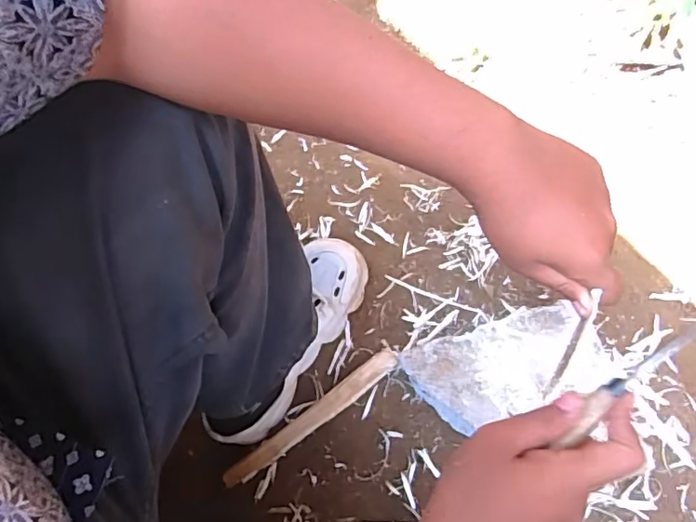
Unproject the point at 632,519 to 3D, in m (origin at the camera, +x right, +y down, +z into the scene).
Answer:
(0.337, 0.307, 0.610)

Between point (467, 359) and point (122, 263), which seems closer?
point (122, 263)

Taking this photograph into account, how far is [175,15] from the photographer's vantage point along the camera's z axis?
258mm

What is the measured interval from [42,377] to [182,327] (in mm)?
86

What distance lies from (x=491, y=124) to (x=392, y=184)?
1.552 ft

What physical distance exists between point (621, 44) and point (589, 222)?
2.788ft

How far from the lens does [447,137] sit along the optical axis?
31.1 centimetres

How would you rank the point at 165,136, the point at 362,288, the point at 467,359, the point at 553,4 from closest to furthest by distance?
the point at 165,136 → the point at 467,359 → the point at 362,288 → the point at 553,4

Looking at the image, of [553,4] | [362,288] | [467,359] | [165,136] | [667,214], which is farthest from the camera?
[553,4]

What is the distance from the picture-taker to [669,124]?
964 mm

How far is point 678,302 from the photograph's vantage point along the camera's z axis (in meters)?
0.75

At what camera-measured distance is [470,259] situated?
0.74 m

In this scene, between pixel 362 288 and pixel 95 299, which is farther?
pixel 362 288

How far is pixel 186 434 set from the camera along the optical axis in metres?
0.71

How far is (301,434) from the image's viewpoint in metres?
0.68

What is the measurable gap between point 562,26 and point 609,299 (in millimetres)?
864

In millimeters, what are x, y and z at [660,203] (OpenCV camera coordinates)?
(543, -100, 918)

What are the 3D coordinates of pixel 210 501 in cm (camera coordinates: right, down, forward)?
(-17.7, 31.1, 70.6)

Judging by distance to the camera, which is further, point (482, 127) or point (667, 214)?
point (667, 214)

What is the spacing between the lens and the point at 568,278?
1.182 feet

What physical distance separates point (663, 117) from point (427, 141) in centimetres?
86.0

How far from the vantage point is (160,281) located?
353 millimetres

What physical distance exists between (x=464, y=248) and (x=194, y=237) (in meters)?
0.48
